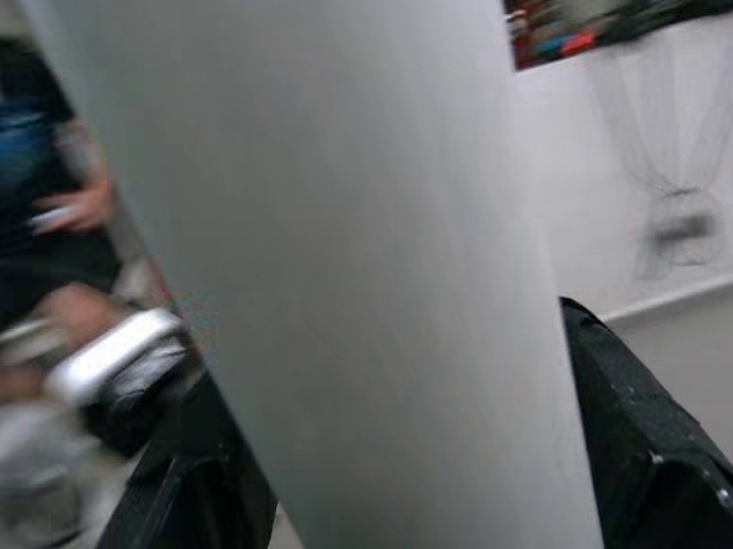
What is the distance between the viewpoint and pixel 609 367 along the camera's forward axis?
0.07 meters

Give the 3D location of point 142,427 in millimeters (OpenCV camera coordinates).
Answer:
(-83, 57, 175)

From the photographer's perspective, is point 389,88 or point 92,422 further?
point 92,422

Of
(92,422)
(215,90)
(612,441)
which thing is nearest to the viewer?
(215,90)

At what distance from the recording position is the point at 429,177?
4.6 centimetres

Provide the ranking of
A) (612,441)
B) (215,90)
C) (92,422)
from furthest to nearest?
(92,422)
(612,441)
(215,90)

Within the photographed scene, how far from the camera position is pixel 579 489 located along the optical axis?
0.200 feet

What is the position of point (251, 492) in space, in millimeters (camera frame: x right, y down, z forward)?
(-16, 31, 67)

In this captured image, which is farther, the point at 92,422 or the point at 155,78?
the point at 92,422

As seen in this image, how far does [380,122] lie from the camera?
44 mm

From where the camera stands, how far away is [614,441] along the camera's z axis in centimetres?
6.3

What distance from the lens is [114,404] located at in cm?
17.0

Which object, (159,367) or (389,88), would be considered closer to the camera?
(389,88)

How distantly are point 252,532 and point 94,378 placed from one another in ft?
0.43

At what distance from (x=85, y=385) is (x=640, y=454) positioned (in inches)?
6.83

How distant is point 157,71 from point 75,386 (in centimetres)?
15.7

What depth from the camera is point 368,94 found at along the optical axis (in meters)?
0.04

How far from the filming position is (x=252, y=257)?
0.162ft

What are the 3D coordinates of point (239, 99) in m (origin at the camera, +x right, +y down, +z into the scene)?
(-0.012, -0.016, 0.043)

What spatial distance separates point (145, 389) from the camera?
7.01 inches
